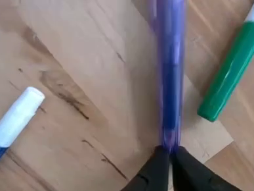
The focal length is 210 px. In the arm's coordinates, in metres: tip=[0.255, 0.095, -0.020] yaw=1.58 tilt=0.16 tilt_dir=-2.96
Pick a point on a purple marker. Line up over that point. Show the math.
Purple marker: pixel (167, 72)
Spot straight below the gripper: (172, 155)
Offset right in the picture ≈ -0.004 m
Offset up in the picture ≈ 0.041 m
Picture right, in the arm's axes = (cos(yaw), sin(yaw)) = (cos(1.58), sin(1.58)) = (-0.009, 1.000)
Picture up, in the arm's axes = (-sin(yaw), cos(yaw)) = (-1.000, -0.009)
Move = offset right · picture right + offset up · picture up = -0.004 · (-0.009, 1.000) + 0.041 · (-1.000, -0.009) = (-0.041, -0.004) m
Goal = tip + move = (0.255, 0.095) + (-0.041, -0.004) = (0.214, 0.091) m
Distance to move = √((-0.041)² + (-0.004)²) = 0.041 m
Lined up already (within 0.02 m)? 0.041 ≥ 0.02, so no
